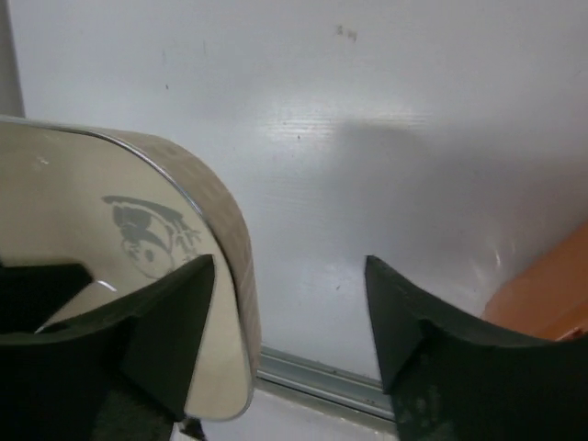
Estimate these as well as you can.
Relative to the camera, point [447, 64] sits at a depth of 33cm.
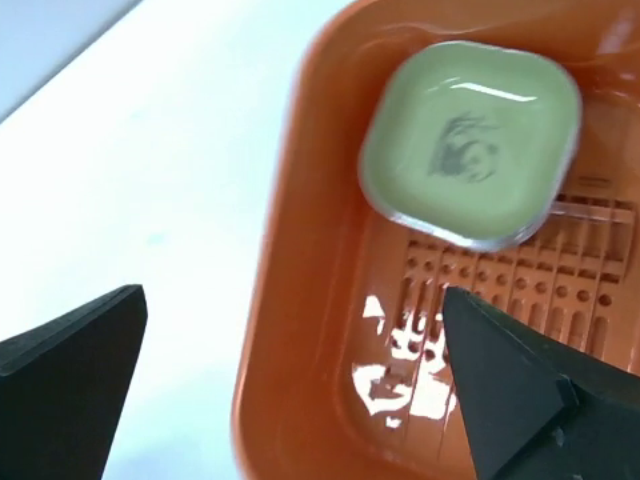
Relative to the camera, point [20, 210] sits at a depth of 77cm.
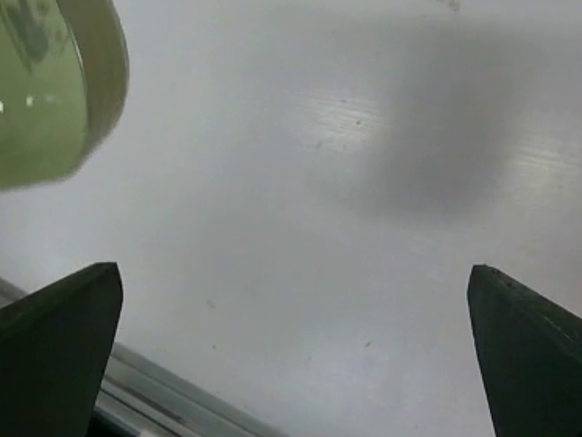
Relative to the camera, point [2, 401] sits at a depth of 10cm.
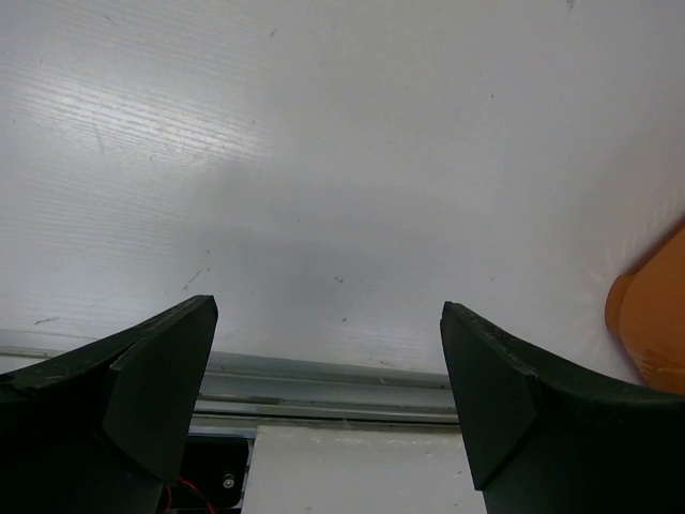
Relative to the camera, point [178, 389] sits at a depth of 12cm.
